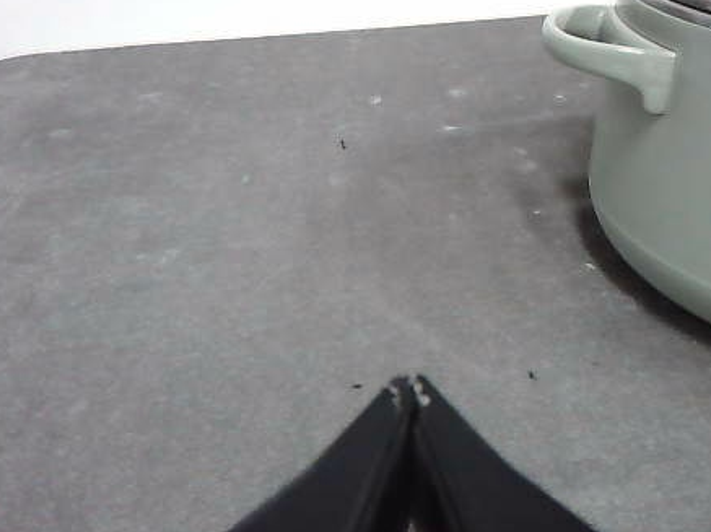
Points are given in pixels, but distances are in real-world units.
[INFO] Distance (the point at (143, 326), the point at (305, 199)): 137 mm
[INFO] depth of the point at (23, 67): 729 mm
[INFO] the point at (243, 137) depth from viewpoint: 547 mm
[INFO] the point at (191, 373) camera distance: 332 mm
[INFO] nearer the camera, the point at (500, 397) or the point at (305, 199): The point at (500, 397)
